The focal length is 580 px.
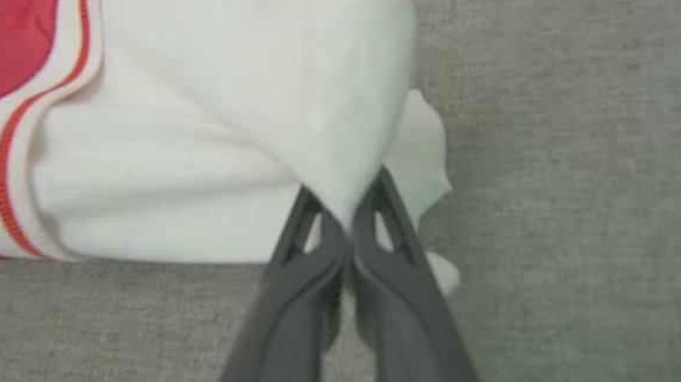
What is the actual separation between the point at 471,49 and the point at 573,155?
0.134 ft

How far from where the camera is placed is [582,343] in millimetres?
125

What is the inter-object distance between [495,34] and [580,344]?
84 millimetres

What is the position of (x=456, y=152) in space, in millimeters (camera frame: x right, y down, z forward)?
(30, -10, 146)

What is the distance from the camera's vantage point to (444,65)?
157 millimetres

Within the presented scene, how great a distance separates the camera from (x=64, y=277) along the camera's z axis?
161mm

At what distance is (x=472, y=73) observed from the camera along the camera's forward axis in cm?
15.4

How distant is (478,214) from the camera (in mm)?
139

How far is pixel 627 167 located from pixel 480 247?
4.0 centimetres

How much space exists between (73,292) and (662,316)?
146 millimetres

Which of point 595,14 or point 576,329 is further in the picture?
point 595,14

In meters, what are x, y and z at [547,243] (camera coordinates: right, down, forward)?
(0.048, 0.012, 0.133)

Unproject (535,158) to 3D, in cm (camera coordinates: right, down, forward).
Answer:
(4.8, -0.8, 14.1)

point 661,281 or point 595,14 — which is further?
point 595,14

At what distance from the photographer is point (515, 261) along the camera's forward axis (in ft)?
0.436

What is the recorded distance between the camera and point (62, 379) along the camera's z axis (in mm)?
152

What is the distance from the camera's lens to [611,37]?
0.487 ft

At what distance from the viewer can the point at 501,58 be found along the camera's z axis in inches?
6.03

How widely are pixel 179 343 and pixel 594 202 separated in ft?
0.350
